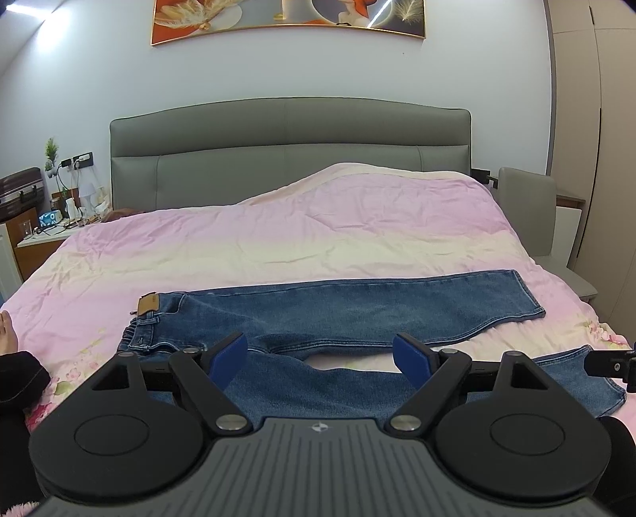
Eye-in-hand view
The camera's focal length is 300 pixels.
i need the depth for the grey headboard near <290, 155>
124.4 centimetres
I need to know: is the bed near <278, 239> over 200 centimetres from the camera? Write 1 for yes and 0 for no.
0
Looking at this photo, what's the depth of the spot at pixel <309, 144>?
126.1 centimetres
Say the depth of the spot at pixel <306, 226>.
93.3 centimetres
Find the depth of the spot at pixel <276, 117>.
121.3 centimetres
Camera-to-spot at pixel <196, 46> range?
109.6 centimetres
